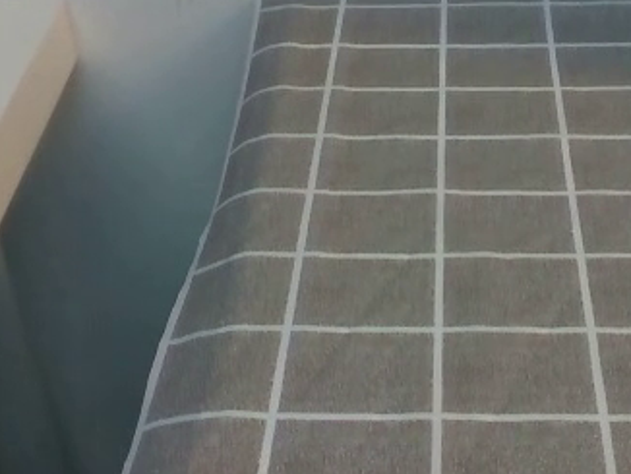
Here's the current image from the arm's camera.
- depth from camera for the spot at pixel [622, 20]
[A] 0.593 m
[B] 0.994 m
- A
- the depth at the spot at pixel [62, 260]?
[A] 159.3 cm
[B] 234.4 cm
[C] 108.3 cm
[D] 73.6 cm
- D
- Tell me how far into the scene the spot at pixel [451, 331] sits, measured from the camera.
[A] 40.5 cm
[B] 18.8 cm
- A
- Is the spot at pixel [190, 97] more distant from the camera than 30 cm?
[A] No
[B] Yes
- B
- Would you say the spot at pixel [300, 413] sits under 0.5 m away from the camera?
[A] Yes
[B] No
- A
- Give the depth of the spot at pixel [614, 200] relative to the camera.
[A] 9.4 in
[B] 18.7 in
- B
